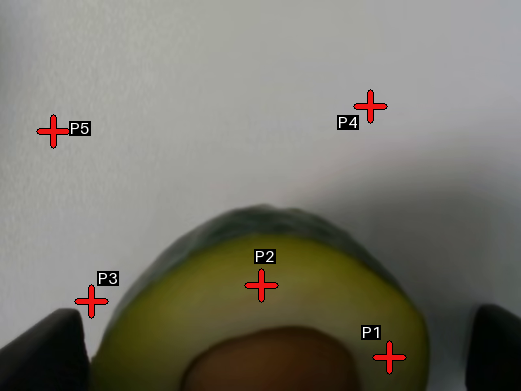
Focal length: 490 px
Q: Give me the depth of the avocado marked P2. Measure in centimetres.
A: About 8.1 centimeters
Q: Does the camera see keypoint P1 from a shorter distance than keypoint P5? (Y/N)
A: Y
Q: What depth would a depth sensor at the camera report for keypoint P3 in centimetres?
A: About 13.6 centimeters
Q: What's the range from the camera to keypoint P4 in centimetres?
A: About 10.9 centimeters
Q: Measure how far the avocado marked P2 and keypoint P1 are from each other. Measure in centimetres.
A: About 2.7 centimeters
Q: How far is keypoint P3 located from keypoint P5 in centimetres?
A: About 4.7 centimeters
